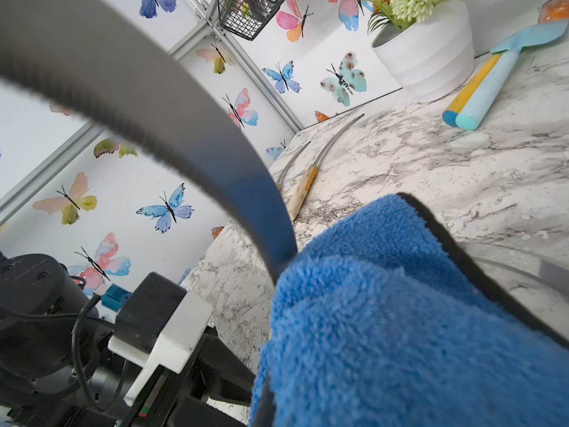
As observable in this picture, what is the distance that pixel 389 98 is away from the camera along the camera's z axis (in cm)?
53.5

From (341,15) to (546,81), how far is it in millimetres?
398

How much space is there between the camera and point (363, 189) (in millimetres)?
397

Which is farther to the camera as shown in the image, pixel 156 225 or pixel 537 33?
pixel 156 225

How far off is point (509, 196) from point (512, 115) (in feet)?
0.37

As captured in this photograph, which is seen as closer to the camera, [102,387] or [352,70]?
[102,387]

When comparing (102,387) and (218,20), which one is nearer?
(102,387)

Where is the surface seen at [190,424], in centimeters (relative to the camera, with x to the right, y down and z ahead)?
(-5.6, 11.8, 16.5)

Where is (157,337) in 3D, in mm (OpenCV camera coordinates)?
(-59, 53, 127)

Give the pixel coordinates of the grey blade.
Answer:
[140,90]

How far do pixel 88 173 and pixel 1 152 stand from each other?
0.513 ft

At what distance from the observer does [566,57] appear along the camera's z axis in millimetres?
278

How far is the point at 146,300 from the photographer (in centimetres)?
13.7

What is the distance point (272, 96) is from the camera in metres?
0.86

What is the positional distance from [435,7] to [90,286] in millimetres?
869

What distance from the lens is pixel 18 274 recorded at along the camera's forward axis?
0.584ft

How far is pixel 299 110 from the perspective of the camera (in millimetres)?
857

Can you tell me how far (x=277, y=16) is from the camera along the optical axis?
641 mm
